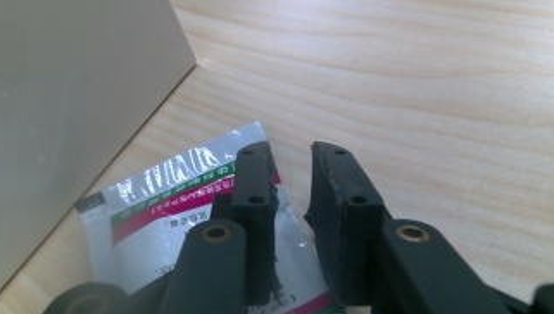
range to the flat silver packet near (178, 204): 4.3 in
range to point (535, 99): 5.0 in
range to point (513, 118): 4.9 in
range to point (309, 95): 5.6 in
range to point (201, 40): 6.8 in
